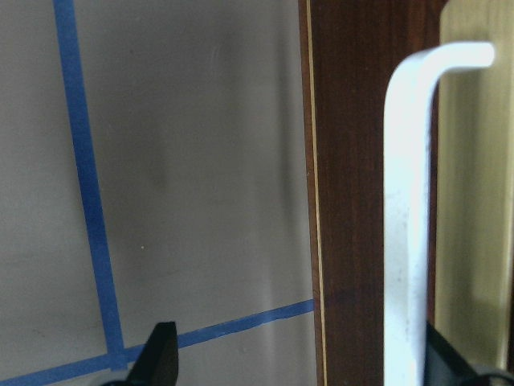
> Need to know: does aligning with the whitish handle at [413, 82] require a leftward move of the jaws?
no
